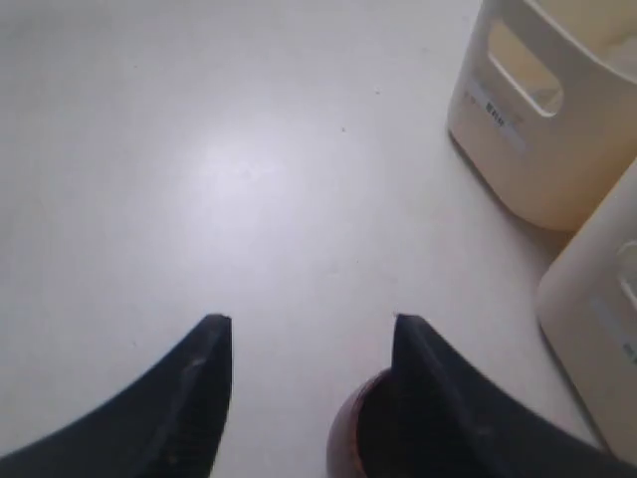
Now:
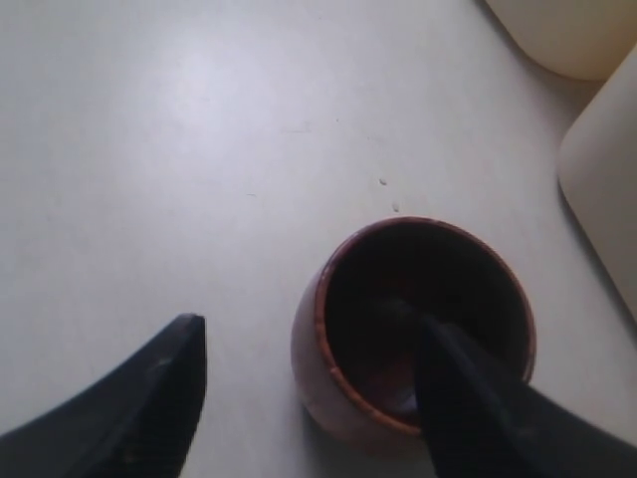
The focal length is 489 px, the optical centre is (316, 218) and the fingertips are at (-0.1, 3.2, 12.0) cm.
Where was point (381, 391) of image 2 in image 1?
out of view
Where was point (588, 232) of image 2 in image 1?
[562, 363]
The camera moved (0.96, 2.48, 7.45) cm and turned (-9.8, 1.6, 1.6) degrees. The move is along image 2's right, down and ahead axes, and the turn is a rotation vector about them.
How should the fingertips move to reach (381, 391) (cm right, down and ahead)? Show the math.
In image 1: out of view, so can't triangulate
Estimated depth: about 19.5 cm
Right of the camera = (x - centre x) * depth / focal length = (381 - 316) * 19.5 / 489 = 2.6 cm
Down from the camera = (y - centre y) * depth / focal length = (391 - 218) * 19.5 / 489 = 6.9 cm
Offset = (right, down, depth) - fingertips = (2.6, 6.9, 19.5) - (-0.1, 3.2, 12.0) = (2.7, 3.7, 7.5) cm
If I closed now, would that point be between the fingertips? no
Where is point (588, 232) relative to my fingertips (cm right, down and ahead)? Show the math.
In image 1: (562, 363)
Lens distortion: small
With the camera's turn undone = (562, 363) rotated by (9.8, -1.6, -1.6) degrees = (540, 268)
Parallax in x = 540 - 588 = -48 px
Pixels from centre = 540 - 316 = 224 px
Depth = (focal length * move right - pixels from centre * move ahead) / parallax = (489 * 0.96 - 224 * 7.45) / (-48) = (469.44 - 1668.8) / (-48) = -1199.36 / (-48) = 25.0 cm
Right of the camera: about 13.7 cm
Down from the camera: about 0.7 cm
Offset = (right, down, depth) - fingertips = (13.7, 0.7, 25.0) - (-0.1, 3.2, 12.0) = (13.8, -2.5, 13.0) cm
If I closed now, would that point be between the fingertips? no
